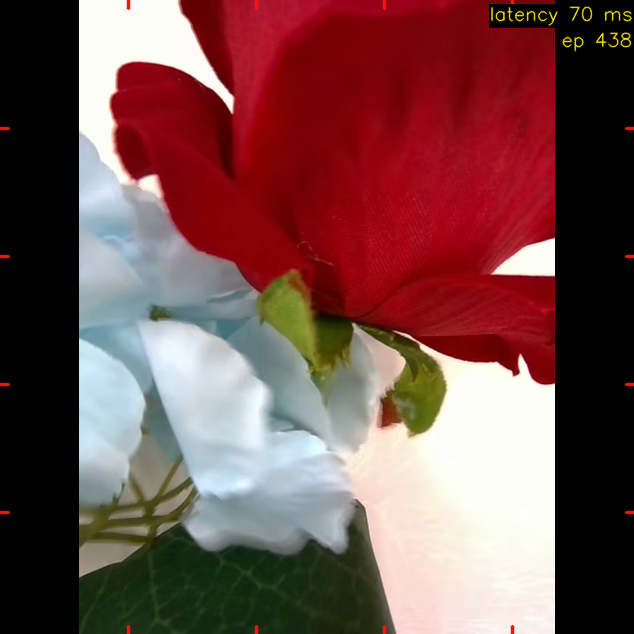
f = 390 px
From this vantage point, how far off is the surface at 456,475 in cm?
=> 13.0 centimetres
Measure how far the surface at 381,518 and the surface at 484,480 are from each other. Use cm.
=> 3.7 centimetres
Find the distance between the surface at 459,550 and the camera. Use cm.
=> 13.0 centimetres
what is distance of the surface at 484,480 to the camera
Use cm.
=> 13.0 centimetres
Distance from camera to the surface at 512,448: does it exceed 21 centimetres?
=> no
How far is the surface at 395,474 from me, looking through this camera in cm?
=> 12.9 centimetres
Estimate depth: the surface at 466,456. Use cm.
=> 13.0 centimetres
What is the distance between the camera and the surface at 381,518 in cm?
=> 12.9 centimetres
